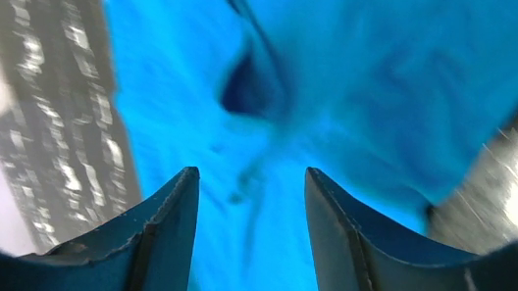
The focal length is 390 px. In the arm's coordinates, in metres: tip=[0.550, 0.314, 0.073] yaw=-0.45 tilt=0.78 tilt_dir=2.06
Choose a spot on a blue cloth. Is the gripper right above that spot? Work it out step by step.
Blue cloth: at (398, 25)
Spot straight below the gripper: (303, 137)
Gap right in the picture ≈ 0.036 m
Gap up in the picture ≈ 0.055 m
Picture right, in the arm's axes = (cos(yaw), sin(yaw)) = (cos(-0.45), sin(-0.45)) = (0.900, -0.435)
Picture up, in the arm's axes = (-sin(yaw), cos(yaw)) = (0.435, 0.900)
Move = gap right * picture right + gap up * picture up = 0.036 * (0.900, -0.435) + 0.055 * (0.435, 0.900) = (0.056, 0.034) m
Target = tip + move = (0.550, 0.314) + (0.056, 0.034) = (0.606, 0.348) m
Distance to move = sqrt(0.056^2 + 0.034^2) = 0.066 m
Lined up (within 0.02 m)? 0.066 >= 0.02, so no
